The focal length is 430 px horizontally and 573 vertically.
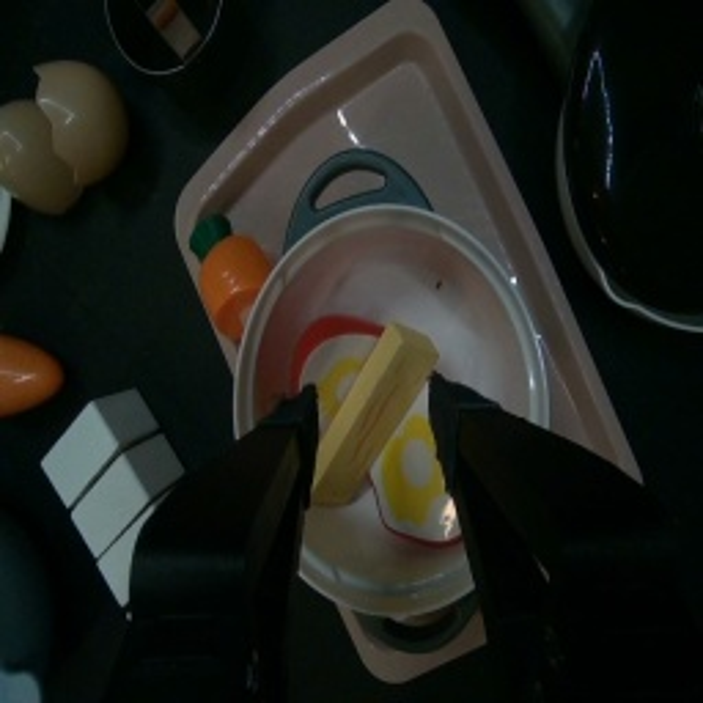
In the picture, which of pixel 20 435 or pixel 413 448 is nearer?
pixel 413 448

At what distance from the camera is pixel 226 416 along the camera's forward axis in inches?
9.68

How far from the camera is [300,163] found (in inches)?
9.09

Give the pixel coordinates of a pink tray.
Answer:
(275, 138)

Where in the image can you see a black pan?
(646, 138)

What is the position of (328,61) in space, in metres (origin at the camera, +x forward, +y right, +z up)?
(0.215, -0.013, 0.108)

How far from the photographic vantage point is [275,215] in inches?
9.19

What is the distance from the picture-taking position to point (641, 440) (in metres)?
0.216

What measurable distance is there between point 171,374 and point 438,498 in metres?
0.158

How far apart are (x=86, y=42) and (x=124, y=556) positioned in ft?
0.721

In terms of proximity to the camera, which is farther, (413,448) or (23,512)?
(23,512)

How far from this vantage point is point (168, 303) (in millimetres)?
248

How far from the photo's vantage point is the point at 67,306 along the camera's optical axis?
25.7 centimetres

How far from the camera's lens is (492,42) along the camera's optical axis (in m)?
0.221

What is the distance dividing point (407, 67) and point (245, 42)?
9.1cm

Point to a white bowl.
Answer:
[468, 319]

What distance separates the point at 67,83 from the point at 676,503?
0.342m

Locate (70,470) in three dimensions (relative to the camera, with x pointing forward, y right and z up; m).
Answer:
(0.217, -0.144, -0.046)

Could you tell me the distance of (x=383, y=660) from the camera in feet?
0.732
